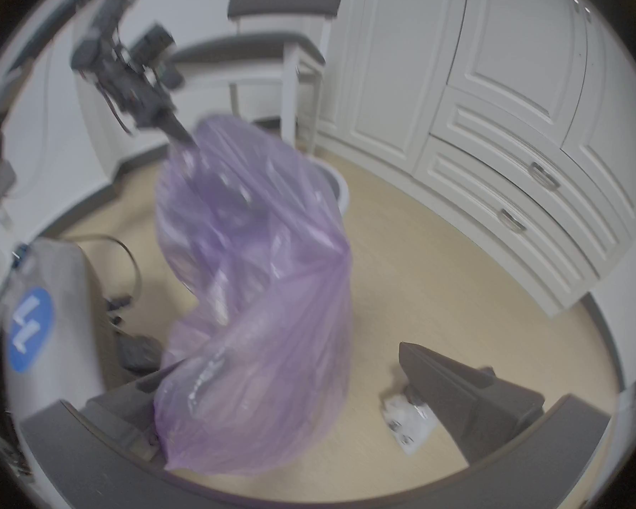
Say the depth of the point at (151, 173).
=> 68.0 cm
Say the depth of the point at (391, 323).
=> 35.9 cm
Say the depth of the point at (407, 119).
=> 55.7 cm
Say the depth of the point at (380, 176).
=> 79.4 cm
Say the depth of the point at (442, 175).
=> 56.9 cm
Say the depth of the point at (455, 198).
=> 56.9 cm
